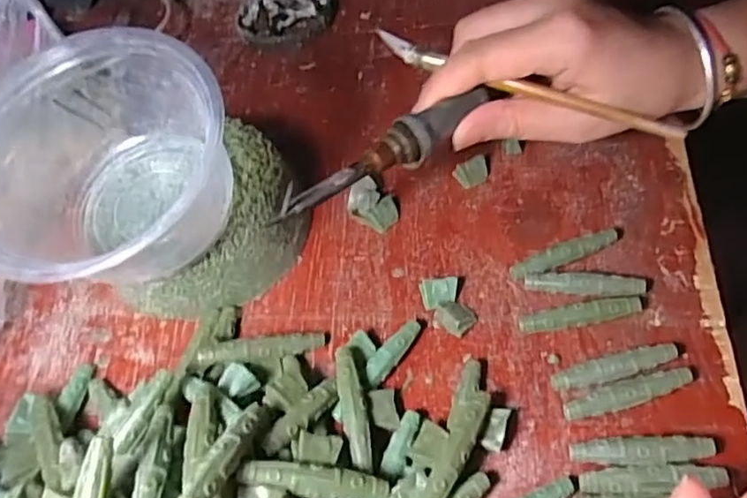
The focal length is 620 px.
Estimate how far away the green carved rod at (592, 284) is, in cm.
30.1
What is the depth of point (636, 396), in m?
0.262
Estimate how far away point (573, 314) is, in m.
0.286
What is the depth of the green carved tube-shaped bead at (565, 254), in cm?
31.3
